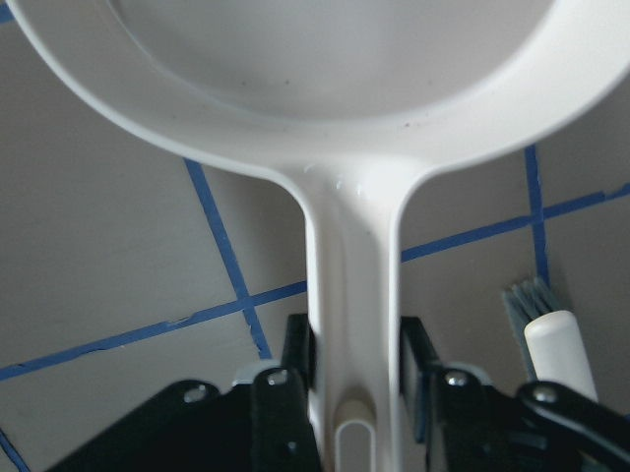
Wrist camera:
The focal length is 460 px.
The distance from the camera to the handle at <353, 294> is 151 millimetres.
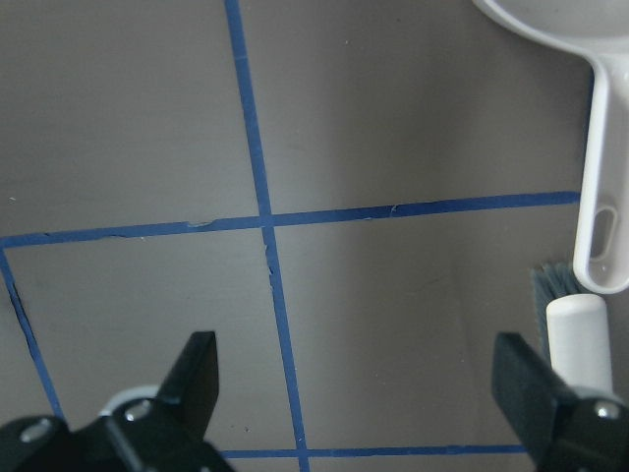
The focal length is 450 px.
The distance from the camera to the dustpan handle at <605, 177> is 324 millimetres.
